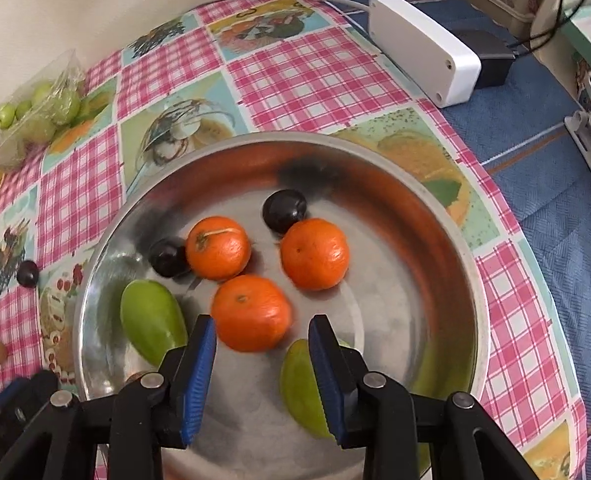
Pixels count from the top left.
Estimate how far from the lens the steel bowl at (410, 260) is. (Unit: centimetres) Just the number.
15.7
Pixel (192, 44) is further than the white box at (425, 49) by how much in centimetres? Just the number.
10.2
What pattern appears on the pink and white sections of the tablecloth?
A checked gingham pattern
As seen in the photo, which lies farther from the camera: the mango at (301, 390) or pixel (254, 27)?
pixel (254, 27)
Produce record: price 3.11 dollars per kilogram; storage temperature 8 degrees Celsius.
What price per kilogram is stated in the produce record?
The stated price is 3.11 dollars per kilogram.
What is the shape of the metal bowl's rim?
Round
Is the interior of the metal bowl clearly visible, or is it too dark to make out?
The interior of the bowl is adequately lit and clearly visible.
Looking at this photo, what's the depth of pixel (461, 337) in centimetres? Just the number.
12.4
